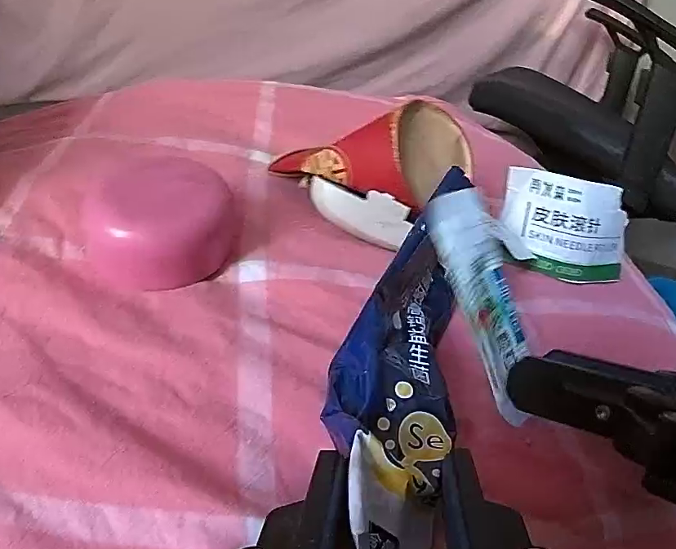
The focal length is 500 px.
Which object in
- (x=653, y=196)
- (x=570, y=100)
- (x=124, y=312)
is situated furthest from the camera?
(x=570, y=100)

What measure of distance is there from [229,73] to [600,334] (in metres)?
1.058

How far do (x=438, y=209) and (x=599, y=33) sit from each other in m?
1.201

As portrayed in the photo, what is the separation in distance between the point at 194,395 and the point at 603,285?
0.675 feet

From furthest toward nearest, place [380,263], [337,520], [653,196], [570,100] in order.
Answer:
[570,100] > [653,196] > [380,263] > [337,520]

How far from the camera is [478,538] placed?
7.7cm

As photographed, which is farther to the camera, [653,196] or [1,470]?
[653,196]

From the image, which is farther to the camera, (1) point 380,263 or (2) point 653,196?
(2) point 653,196

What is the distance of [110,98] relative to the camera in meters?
0.298

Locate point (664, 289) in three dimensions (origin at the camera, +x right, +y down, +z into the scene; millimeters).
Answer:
(297, 5, 388)

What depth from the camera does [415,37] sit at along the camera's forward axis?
1.049m

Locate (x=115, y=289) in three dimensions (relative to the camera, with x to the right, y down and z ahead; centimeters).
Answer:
(-7.5, 0.3, 15.7)

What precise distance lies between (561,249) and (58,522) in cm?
22.4

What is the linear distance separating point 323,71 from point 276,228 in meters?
0.987

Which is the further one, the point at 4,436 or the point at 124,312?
the point at 124,312

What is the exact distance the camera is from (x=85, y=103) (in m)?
0.295

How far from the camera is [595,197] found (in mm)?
210

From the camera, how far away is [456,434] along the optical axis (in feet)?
0.461

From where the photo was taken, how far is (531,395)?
0.142m

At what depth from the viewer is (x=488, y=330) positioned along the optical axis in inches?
6.07

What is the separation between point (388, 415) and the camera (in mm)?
127

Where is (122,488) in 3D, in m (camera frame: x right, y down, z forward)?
(-0.054, 0.050, 0.106)
